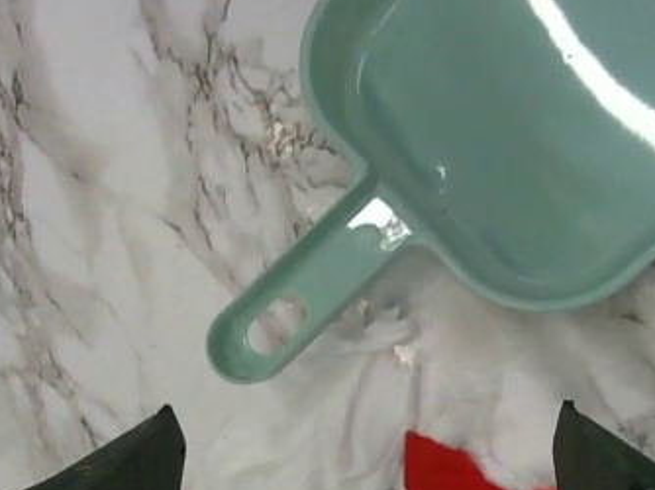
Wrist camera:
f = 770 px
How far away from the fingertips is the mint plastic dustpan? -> roughly 0.163 m
